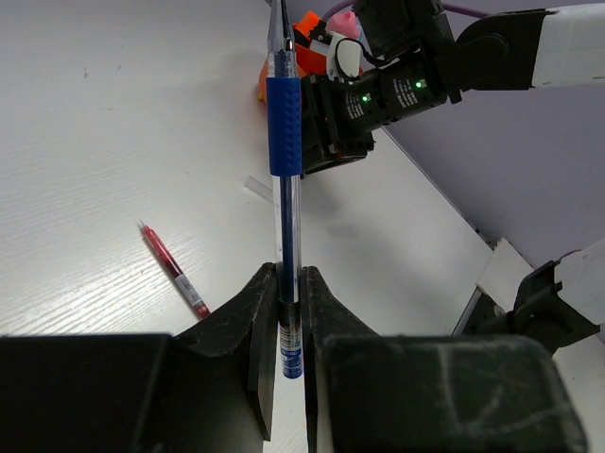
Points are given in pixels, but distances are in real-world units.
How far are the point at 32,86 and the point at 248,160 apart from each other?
22.9cm

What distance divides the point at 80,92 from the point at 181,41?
199 mm

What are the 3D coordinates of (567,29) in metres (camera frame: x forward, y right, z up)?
(0.279, 0.200, 0.154)

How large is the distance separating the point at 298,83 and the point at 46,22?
46.4 centimetres

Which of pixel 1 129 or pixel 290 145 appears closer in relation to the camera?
pixel 290 145

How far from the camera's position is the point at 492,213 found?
0.708 meters

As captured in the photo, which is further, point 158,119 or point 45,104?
point 158,119

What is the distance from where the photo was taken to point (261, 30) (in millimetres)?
669

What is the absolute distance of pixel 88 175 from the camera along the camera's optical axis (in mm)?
341

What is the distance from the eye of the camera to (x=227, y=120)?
1.589ft

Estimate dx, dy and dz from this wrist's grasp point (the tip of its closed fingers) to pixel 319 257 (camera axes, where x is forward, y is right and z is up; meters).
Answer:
(0.287, 0.022, -0.014)

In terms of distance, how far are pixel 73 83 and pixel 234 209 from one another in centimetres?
21.5

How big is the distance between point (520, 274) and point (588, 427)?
0.248m

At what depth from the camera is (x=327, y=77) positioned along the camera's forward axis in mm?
403

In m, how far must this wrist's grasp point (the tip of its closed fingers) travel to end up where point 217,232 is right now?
0.247

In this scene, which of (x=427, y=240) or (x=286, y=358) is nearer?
(x=286, y=358)

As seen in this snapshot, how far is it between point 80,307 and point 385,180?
1.528 feet

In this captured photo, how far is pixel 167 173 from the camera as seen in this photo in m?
0.389

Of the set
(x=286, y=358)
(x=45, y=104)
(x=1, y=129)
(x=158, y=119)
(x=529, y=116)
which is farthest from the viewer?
(x=529, y=116)

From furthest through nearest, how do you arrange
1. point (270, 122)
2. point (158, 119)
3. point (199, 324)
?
point (158, 119) → point (270, 122) → point (199, 324)

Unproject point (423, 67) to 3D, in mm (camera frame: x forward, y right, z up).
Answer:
(337, 109, 151)

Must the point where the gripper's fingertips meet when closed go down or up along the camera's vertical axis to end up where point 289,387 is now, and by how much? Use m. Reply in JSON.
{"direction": "down", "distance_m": 0.123}

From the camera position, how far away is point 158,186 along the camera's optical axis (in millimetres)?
374

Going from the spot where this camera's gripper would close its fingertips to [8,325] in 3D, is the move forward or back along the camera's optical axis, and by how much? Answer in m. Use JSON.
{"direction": "forward", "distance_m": 0.101}

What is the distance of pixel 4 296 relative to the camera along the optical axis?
10.17 inches

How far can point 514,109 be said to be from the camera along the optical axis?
621mm

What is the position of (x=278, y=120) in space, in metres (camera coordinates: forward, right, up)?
(0.112, -0.008, 0.034)
